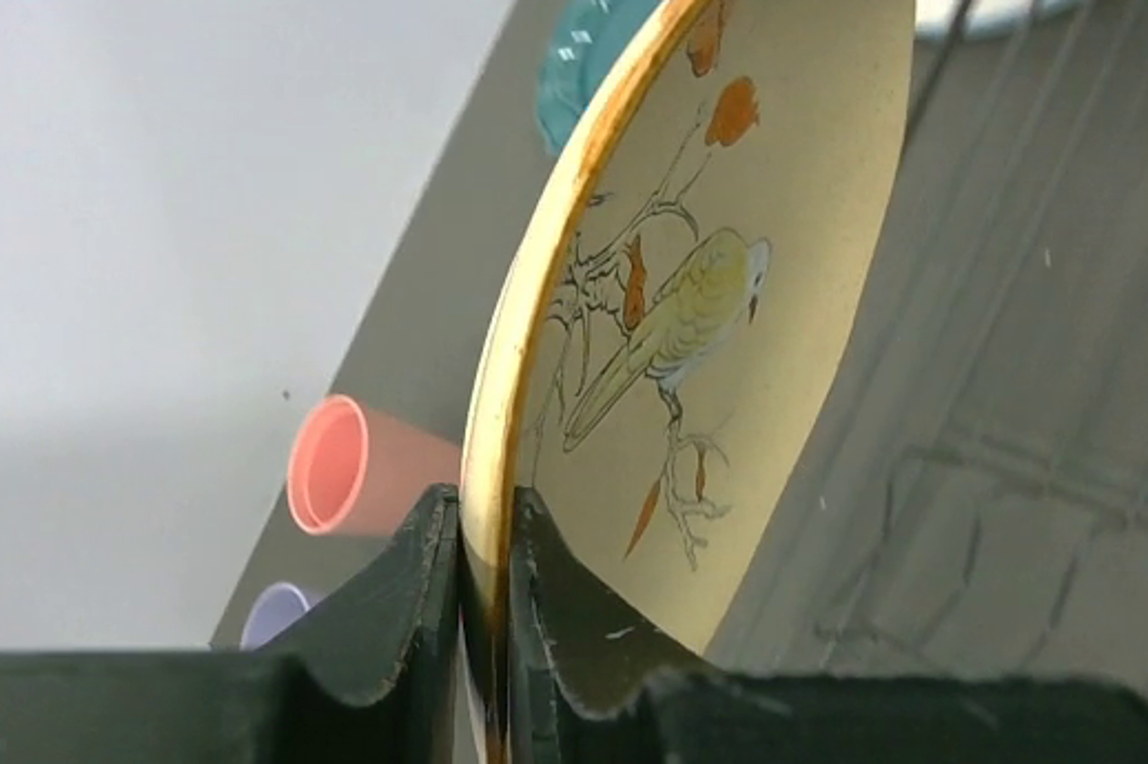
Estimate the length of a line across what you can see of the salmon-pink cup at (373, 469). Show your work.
Actual size ≈ 7.4 cm
Edges: (346, 531), (395, 420)
Size in the image = √((395 − 346)² + (531 − 420)²) = 121 px
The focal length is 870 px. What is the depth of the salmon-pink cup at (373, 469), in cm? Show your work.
Depth = focal length × actual size ÷ size in the image = 870 × 7.4 ÷ 121 = 53.2 cm
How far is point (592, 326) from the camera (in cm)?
17.1
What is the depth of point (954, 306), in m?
0.405
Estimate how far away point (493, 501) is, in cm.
11.9
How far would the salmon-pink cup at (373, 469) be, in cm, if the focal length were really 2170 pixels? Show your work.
Depth = focal length × actual size ÷ size in the image = 2170 × 7.4 ÷ 121 = 132.7 cm
